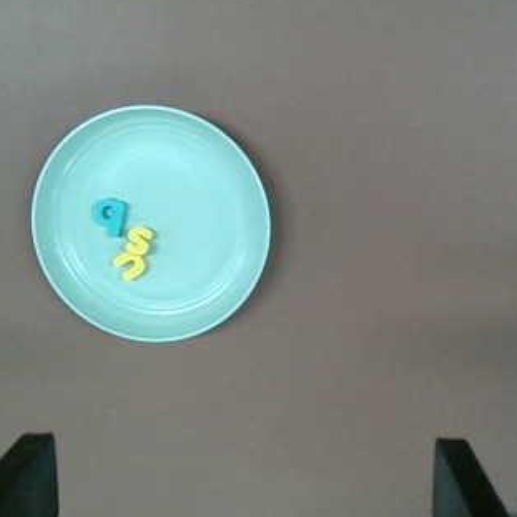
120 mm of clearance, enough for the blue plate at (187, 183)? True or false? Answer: false
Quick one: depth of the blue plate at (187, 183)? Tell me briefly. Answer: The blue plate at (187, 183) appears at a camera distance of 543 mm.
